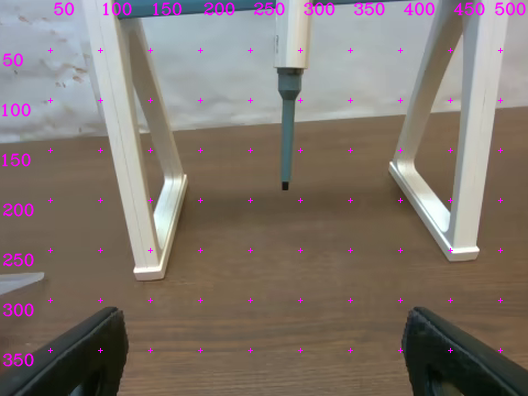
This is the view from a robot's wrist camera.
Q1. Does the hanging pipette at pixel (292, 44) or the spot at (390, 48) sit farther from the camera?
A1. The spot at (390, 48).

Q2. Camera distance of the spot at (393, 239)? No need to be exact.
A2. 0.35 m.

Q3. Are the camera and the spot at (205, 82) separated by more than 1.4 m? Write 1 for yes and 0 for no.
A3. 0

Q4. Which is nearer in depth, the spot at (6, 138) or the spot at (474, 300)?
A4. The spot at (474, 300).

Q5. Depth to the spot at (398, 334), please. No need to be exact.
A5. 0.26 m.

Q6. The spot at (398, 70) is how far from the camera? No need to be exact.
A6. 0.57 m.

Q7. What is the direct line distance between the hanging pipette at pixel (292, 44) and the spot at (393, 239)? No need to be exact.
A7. 0.21 m.

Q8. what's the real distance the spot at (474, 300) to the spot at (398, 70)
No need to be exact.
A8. 0.40 m.

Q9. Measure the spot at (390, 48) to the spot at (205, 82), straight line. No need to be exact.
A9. 0.29 m.

